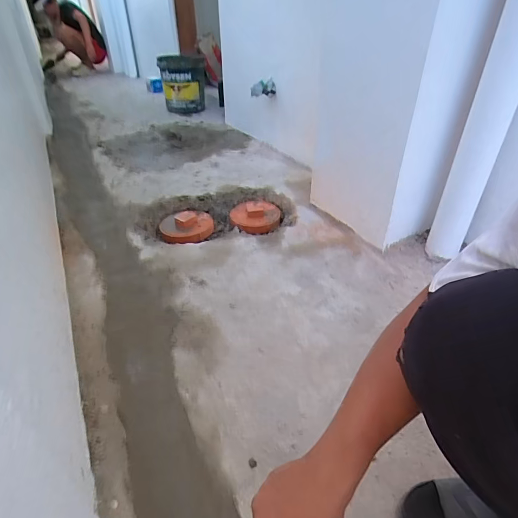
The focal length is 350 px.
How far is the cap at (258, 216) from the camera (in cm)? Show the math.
Edge pixels: (229, 217), (281, 217)
Physical size ≈ 17.7 cm
Size in pixels = 281 − 229 = 52 px
Depth = focal length × physical size / size in pixels = 350 × 17.7 / 52 = 119.1 cm
